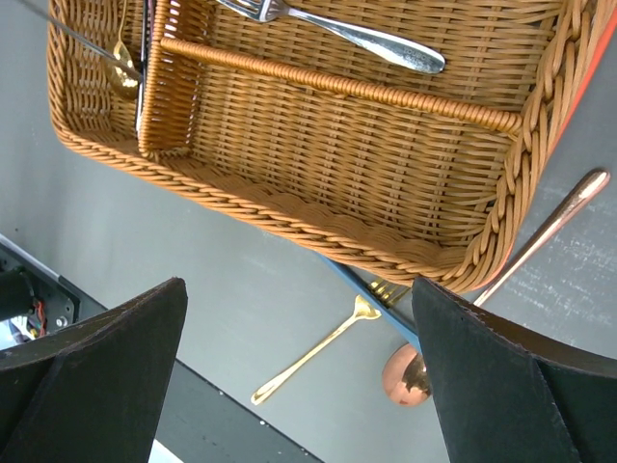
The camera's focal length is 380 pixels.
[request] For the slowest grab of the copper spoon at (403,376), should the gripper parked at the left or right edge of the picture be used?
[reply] Left.
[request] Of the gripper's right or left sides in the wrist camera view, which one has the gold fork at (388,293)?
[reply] Right.
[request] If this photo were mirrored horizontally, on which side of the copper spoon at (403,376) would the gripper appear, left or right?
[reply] Right.
